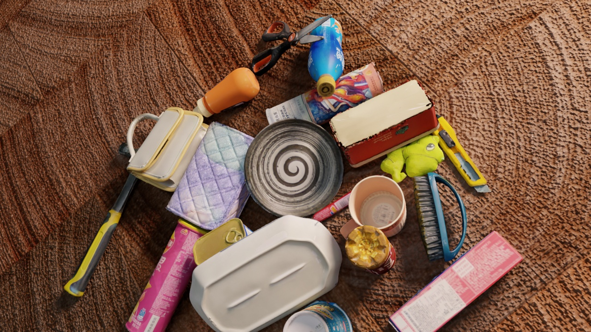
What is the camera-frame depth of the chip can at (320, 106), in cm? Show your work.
Edge pixels: (268, 123), (379, 73)
Real span parallel to the image plane ~ 22.4 cm
Apparent span = sqrt((379 - 268)**2 + (123 - 73)**2) = 122 px
Focal length ~ 420 px
Depth = focal length * real span / apparent span = 420 * 22.4 / 122 = 77.1 cm
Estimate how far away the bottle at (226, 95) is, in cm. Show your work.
Edge pixels: (193, 111), (252, 72)
Real span parallel to the image plane ~ 14.5 cm
Apparent span = sqrt((252 - 193)**2 + (111 - 72)**2) = 71 px
Depth = focal length * real span / apparent span = 420 * 14.5 / 71 = 85.8 cm
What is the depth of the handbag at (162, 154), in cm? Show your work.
Edge pixels: (179, 107), (140, 179)
Real span parallel to the image plane ~ 16.6 cm
Apparent span = sqrt((179 - 140)**2 + (179 - 107)**2) = 82 px
Depth = focal length * real span / apparent span = 420 * 16.6 / 82 = 85.0 cm
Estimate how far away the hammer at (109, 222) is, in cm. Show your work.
Edge pixels: (128, 148), (71, 294)
Real span parallel to the image plane ~ 32.6 cm
Apparent span = sqrt((128 - 71)**2 + (294 - 148)**2) = 157 px
Depth = focal length * real span / apparent span = 420 * 32.6 / 157 = 87.2 cm
